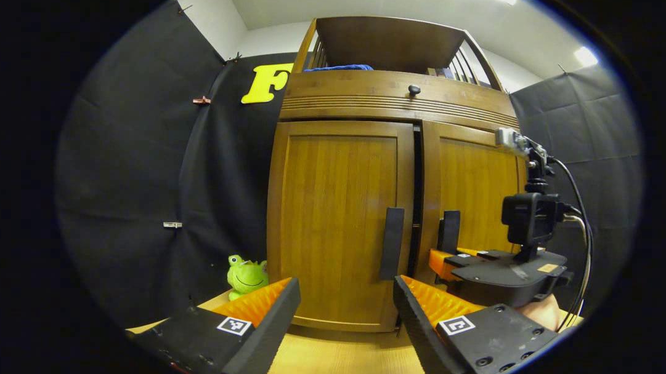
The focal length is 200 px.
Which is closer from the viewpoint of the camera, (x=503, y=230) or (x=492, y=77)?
(x=503, y=230)

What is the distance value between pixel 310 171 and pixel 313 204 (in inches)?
2.95

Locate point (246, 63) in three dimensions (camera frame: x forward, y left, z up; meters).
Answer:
(0.971, 0.589, 0.923)

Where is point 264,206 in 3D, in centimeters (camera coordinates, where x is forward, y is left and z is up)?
(90.3, 32.9, -10.8)

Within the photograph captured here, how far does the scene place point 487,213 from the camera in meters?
0.316

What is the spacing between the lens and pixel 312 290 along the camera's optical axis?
375 millimetres

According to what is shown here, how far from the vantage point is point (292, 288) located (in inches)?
5.10

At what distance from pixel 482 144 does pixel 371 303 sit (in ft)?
1.509

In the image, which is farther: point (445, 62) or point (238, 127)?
point (238, 127)

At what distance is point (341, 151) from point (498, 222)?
1.260 feet

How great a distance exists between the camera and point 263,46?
1015 mm

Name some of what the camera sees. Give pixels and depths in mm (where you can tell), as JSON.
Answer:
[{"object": "shoe cabinet", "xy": [395, 95], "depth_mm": 377}, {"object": "table", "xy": [346, 363]}, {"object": "green frog toy", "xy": [246, 275], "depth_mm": 486}]

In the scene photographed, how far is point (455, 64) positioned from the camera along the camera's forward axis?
571 mm

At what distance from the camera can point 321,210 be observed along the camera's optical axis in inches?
14.96

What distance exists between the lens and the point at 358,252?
0.365 meters

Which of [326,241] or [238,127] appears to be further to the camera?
[238,127]

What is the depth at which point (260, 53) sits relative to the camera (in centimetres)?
100.5

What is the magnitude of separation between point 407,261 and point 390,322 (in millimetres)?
197
